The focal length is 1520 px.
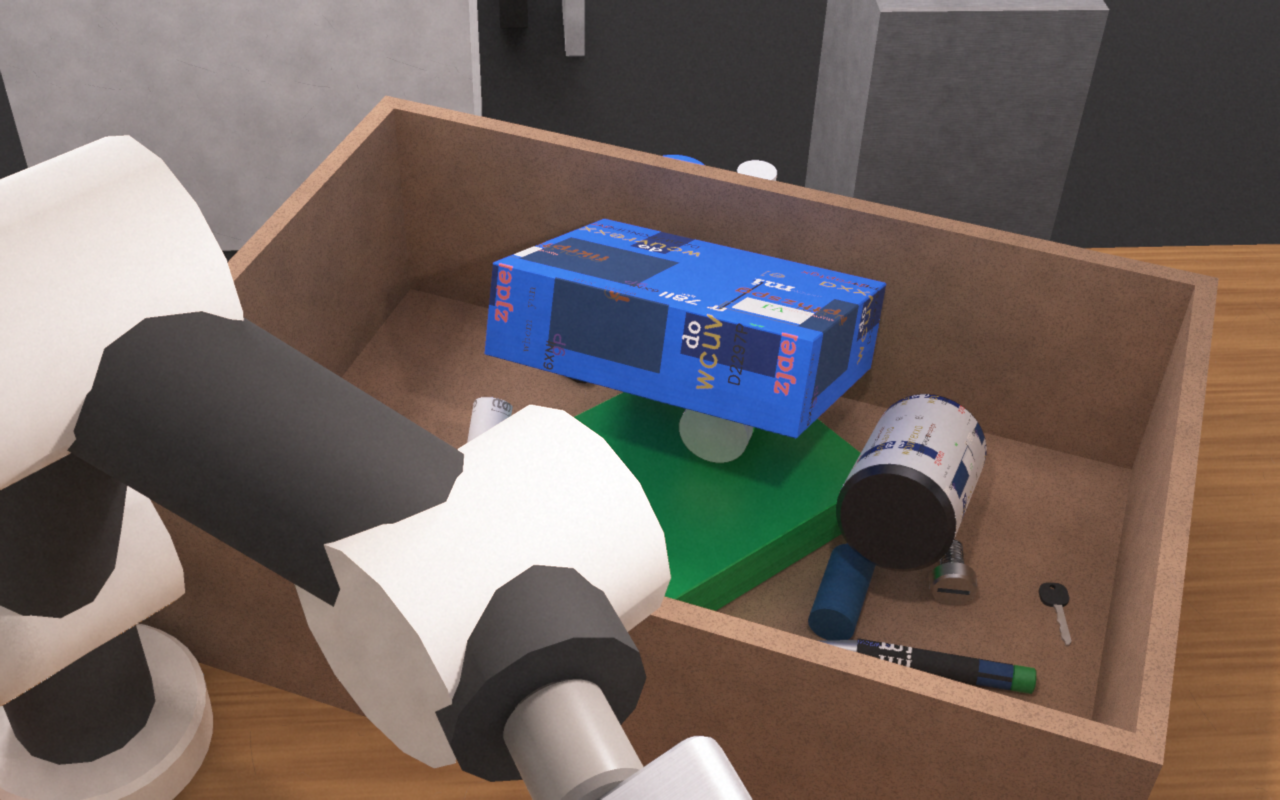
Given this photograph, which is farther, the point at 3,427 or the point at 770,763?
the point at 770,763

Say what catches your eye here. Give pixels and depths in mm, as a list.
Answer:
- can (912, 483): 901 mm
- cylinder (841, 594): 955 mm

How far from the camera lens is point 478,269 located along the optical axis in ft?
3.88

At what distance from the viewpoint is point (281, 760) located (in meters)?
0.89

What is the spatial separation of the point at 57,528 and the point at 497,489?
21.6 cm

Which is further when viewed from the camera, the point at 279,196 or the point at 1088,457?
the point at 279,196

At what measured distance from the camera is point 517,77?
2958 millimetres

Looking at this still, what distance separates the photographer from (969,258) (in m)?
1.02

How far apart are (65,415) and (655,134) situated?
2.34 m

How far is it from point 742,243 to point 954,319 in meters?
0.16

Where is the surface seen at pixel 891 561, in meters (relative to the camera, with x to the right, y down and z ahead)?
(0.154, 0.099, 0.929)

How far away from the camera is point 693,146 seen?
2.79 meters

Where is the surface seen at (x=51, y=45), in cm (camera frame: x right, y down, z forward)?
(-86.9, -52.4, 223.8)

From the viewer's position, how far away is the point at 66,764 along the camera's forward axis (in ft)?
2.76

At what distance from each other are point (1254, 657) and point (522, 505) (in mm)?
602

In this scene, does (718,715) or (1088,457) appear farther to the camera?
(1088,457)

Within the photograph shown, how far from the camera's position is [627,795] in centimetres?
51.7

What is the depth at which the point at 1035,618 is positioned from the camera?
3.228 feet
